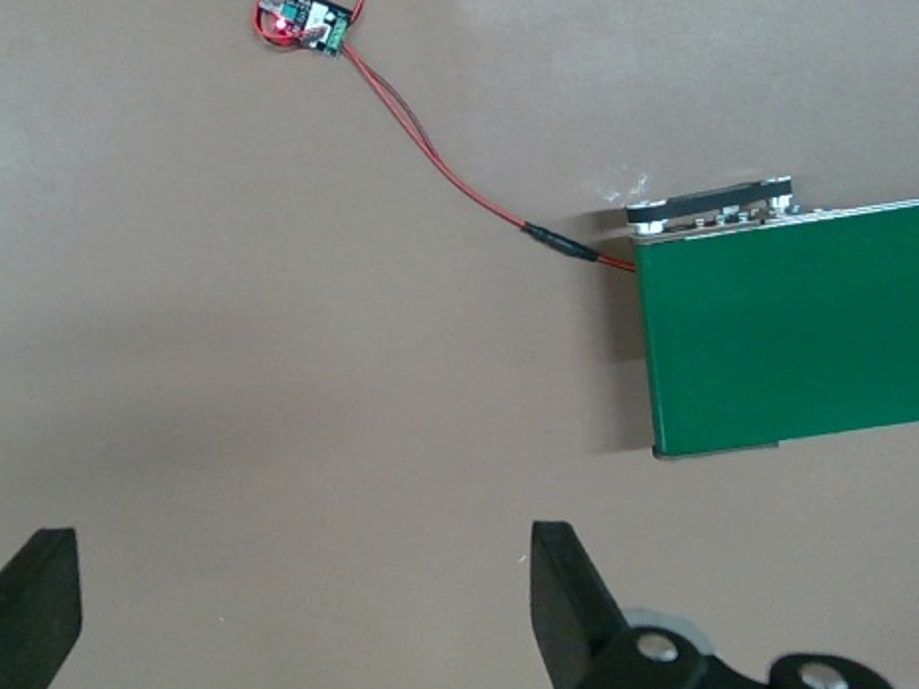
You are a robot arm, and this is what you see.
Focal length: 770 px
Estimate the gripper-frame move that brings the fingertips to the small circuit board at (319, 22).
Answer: 0.7 inches to the left, then 7.6 inches up, then 15.8 inches forward
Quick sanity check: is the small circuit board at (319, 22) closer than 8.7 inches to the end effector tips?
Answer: no
